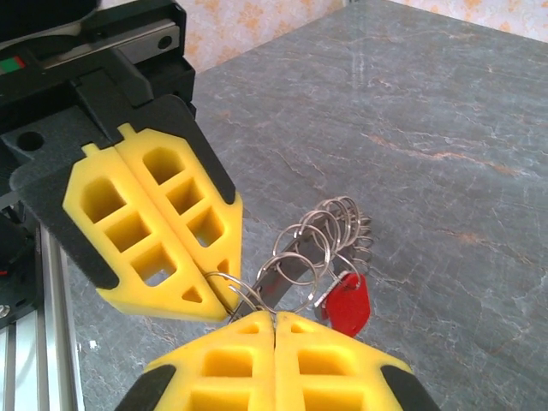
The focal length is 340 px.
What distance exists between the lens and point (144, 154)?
0.10 metres

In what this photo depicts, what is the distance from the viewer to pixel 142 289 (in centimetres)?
9.5

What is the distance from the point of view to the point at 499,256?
0.940 feet

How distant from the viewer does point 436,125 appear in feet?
1.34

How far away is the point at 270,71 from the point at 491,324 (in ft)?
1.63

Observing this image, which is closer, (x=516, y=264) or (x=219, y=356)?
(x=219, y=356)

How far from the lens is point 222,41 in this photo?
0.69 metres

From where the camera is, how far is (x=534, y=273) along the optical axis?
0.27 m

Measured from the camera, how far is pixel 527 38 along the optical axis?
0.49 m

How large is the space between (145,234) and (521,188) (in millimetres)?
359

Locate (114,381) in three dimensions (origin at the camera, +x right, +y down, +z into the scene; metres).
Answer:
(-0.140, 0.153, 0.284)

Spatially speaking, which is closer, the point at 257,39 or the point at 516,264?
the point at 516,264

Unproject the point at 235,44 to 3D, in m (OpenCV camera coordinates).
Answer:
(-0.089, -0.340, 0.713)

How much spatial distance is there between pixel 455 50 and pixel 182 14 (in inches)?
20.68

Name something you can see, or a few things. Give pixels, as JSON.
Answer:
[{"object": "flat grey metal strip", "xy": [287, 273]}]

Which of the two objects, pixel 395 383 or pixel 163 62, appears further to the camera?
pixel 163 62

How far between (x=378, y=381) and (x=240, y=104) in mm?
517

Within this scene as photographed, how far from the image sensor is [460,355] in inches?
9.61
